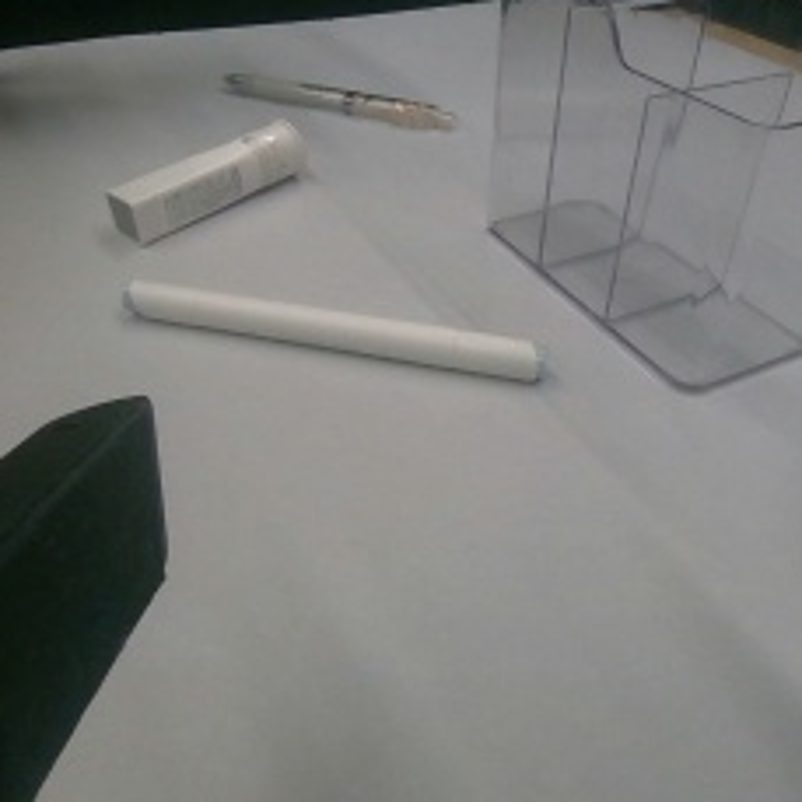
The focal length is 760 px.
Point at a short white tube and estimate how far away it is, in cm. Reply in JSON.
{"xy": [429, 344], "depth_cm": 24.4}
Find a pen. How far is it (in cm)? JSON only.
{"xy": [411, 113], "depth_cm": 41.3}
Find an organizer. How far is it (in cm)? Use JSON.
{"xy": [681, 117], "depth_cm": 20.6}
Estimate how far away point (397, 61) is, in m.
0.503
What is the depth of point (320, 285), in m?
0.288
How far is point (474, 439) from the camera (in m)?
0.225
